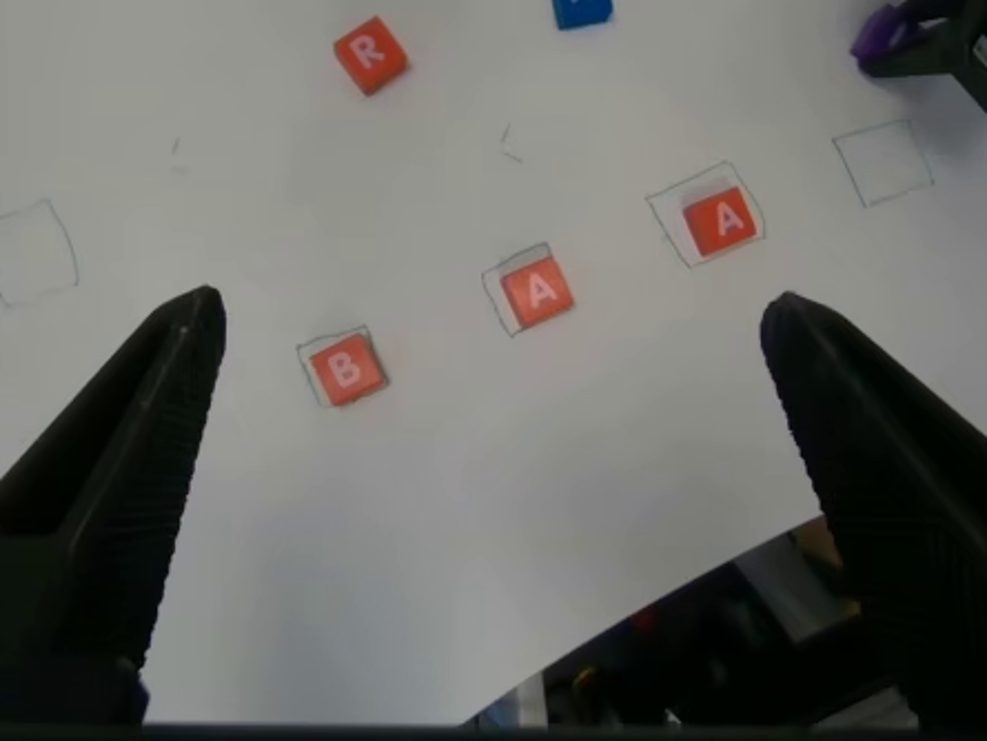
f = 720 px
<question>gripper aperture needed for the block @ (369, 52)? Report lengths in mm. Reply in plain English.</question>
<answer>Maybe 29 millimetres.</answer>
